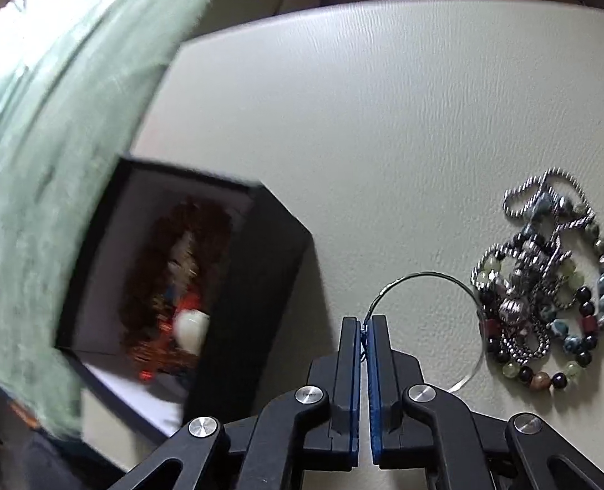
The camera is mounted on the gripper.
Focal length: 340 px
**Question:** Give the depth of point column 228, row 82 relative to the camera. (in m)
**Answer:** Approx. 0.232 m.

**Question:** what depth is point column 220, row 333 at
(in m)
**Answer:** Approx. 0.120 m.

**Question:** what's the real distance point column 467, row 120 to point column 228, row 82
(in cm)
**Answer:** Approx. 17.1 cm.

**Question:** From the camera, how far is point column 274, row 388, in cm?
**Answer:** Approx. 15.3 cm.

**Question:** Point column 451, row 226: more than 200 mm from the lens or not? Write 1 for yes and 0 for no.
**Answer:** 0

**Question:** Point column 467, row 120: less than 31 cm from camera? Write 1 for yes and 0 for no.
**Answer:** 1

